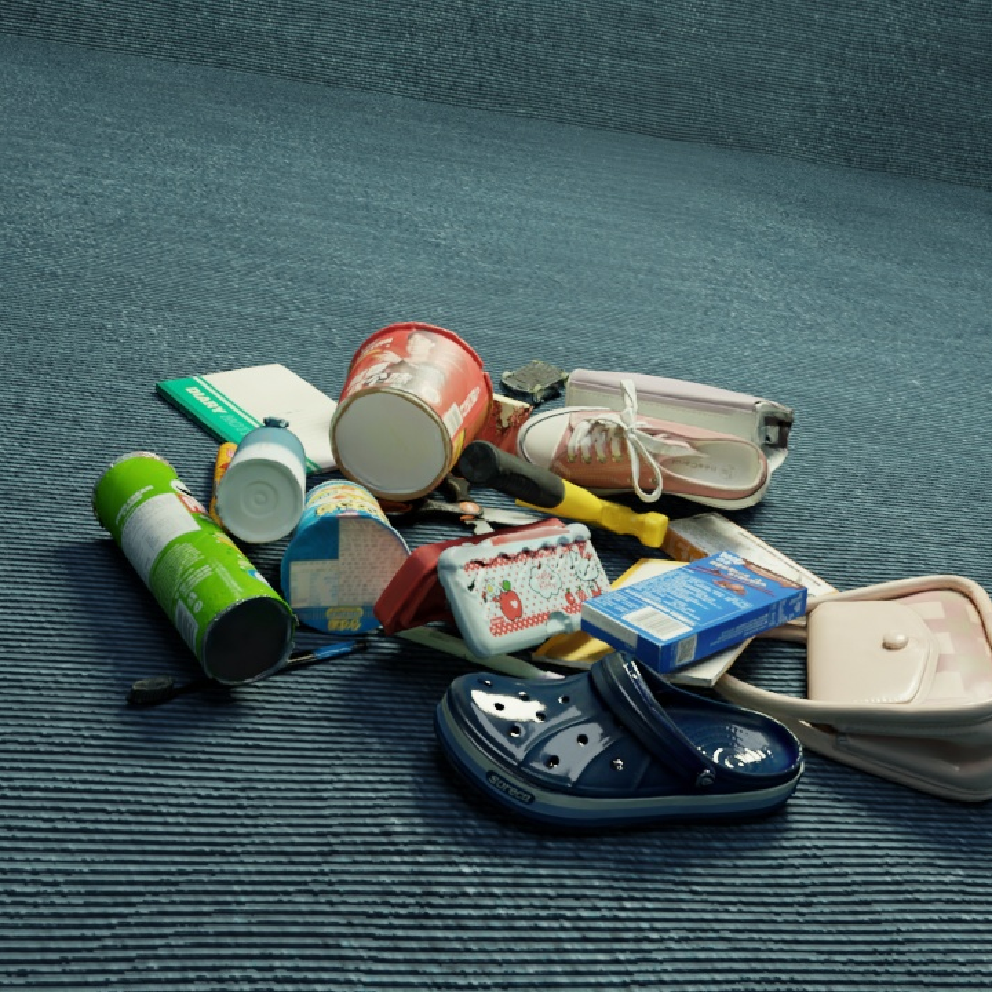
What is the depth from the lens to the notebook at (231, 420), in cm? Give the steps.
Opposite edges: (157, 386), (331, 449)
Physical size across the line of sight ≈ 18.0 cm
Apparent size = √((331 - 157)² + (449 - 386)²) = 185 px
Focal length ≈ 1260 px
Distance = focal length · physical size / apparent size = 1260 · 18.0 / 185 = 122.6 cm
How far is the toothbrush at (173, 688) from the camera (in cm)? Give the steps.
Opposite edges: (128, 693), (364, 648)
Physical size across the line of sight ≈ 16.6 cm
Apparent size = √((364 - 128)² + (693 - 648)²) = 240 px
Distance = focal length · physical size / apparent size = 1260 · 16.6 / 240 = 87.2 cm
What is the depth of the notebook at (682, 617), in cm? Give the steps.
Opposite edges: (534, 656), (805, 594)
Physical size across the line of sight ≈ 21.9 cm
Apparent size = √((805 - 534)² + (656 - 594)²) = 278 px
Distance = focal length · physical size / apparent size = 1260 · 21.9 / 278 = 99.3 cm
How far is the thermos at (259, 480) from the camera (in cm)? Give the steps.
Opposite edges: (264, 419), (264, 544)
Physical size across the line of sight ≈ 9.9 cm
Apparent size = 544 - 419 = 125 px
Distance = focal length · physical size / apparent size = 1260 · 9.9 / 125 = 99.8 cm
